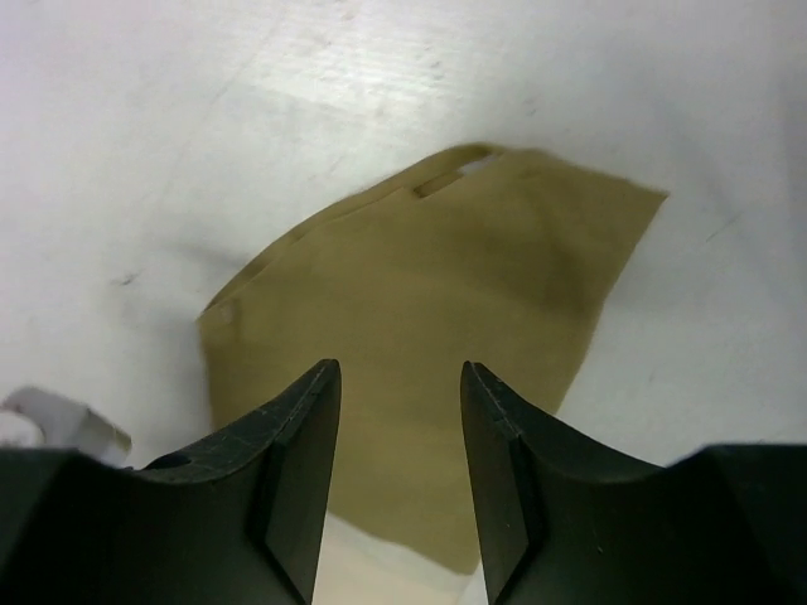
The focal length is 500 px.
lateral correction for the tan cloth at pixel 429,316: 1.6cm to the right
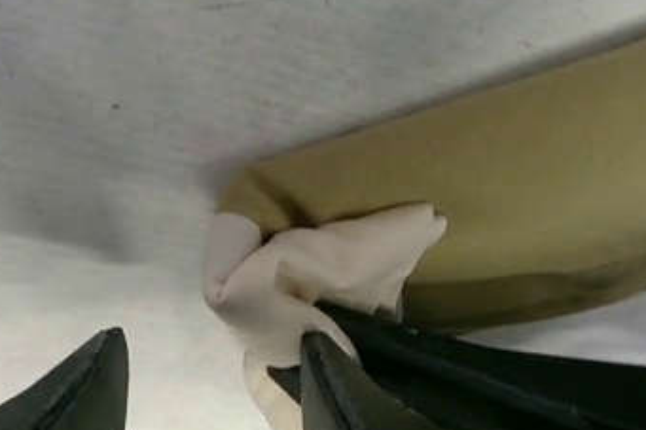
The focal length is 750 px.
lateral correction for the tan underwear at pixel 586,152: 7.4cm to the right
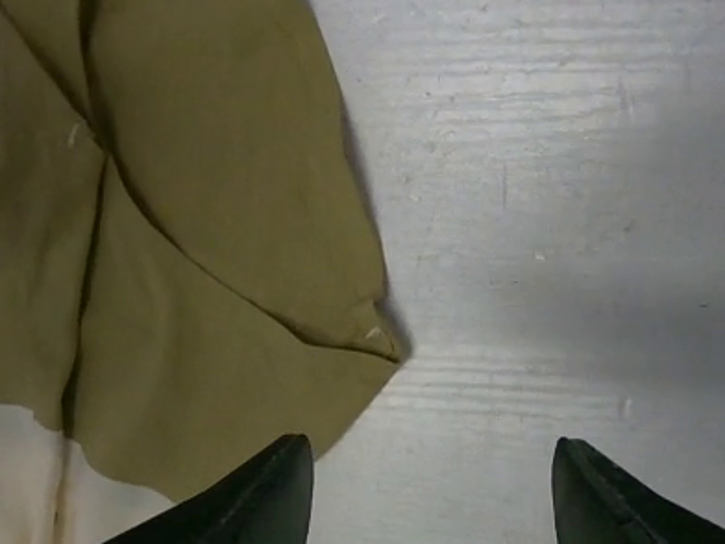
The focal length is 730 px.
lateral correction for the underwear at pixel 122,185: 9.6cm to the left
